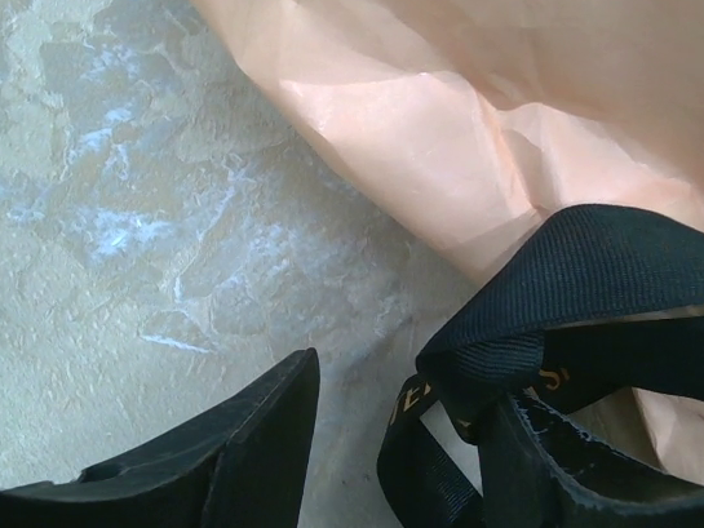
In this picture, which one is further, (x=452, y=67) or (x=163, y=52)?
(x=163, y=52)

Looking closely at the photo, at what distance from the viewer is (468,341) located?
4.28 inches

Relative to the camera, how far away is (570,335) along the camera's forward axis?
0.113 metres

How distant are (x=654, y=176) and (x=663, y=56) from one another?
0.028 m

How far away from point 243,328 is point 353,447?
4.9 centimetres

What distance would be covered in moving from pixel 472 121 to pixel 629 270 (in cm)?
5.0

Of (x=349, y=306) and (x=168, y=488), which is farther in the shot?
(x=349, y=306)

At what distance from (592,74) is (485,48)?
24mm

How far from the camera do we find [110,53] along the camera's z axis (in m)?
0.191

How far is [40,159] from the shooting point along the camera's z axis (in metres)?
0.185

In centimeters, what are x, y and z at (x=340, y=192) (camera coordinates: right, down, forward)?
(-0.3, -2.3, 18.3)

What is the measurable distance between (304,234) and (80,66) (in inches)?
3.54

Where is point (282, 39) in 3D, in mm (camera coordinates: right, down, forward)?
(-14, -47, 120)

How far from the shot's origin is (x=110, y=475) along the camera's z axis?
73mm

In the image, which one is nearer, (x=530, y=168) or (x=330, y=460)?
(x=530, y=168)

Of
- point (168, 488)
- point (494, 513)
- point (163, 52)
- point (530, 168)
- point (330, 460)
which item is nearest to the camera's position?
point (168, 488)

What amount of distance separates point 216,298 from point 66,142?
6.8 centimetres

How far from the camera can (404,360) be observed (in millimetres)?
173

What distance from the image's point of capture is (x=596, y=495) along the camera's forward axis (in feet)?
0.177

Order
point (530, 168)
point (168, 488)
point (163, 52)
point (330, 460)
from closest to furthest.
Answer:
point (168, 488) → point (530, 168) → point (330, 460) → point (163, 52)

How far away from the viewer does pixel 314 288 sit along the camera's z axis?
7.00 inches

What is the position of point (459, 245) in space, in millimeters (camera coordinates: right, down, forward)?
(25, -4, 127)

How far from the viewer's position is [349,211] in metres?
0.182
